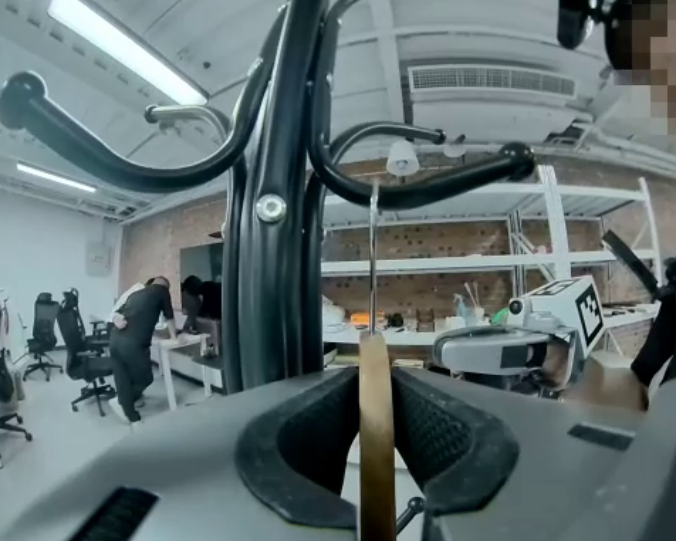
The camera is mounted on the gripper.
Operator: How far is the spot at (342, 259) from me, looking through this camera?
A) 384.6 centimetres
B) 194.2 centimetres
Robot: B
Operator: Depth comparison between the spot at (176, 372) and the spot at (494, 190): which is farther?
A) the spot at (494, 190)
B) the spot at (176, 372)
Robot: B
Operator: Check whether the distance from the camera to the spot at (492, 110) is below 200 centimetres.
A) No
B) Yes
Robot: B
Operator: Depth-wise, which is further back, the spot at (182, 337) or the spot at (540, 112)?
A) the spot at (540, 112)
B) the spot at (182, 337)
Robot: B
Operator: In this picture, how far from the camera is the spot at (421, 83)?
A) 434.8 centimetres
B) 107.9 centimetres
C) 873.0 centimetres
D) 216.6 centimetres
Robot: B
